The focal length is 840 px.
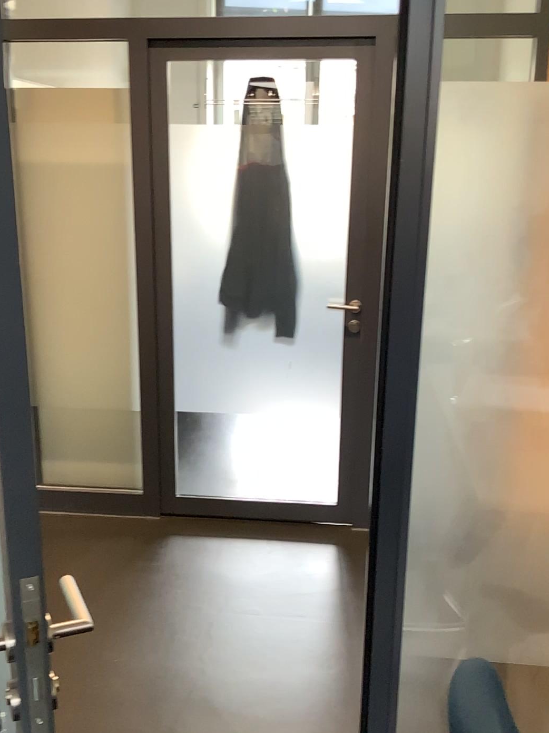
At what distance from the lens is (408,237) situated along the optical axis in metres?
1.66

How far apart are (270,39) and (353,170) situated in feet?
1.96

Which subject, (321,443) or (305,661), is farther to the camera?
(321,443)

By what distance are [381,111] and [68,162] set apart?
1.34 metres

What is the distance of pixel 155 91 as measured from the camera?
3.48m

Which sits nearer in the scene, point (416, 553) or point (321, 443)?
point (416, 553)

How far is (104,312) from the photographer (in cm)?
380

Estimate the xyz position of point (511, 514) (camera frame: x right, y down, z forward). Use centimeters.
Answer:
(51, 32, 183)

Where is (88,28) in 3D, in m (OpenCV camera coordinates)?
(-0.73, -1.33, 3.37)

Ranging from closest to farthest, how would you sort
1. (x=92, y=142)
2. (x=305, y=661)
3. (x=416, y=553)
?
(x=416, y=553)
(x=305, y=661)
(x=92, y=142)

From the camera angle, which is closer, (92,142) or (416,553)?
(416,553)

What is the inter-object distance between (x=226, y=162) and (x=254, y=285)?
52cm

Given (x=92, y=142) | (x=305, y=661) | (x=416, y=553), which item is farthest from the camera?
(x=92, y=142)

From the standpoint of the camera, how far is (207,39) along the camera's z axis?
133 inches

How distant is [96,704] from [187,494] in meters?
1.45

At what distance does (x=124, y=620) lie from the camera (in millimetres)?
2970

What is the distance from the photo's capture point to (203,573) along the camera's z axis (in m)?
3.38

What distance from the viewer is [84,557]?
3507 millimetres

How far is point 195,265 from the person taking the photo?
3655 millimetres

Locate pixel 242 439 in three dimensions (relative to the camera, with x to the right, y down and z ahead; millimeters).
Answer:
(-145, 330, 3802)

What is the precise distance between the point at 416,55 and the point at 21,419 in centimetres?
105

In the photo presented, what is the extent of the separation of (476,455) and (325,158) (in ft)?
6.57

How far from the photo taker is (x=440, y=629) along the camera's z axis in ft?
6.28
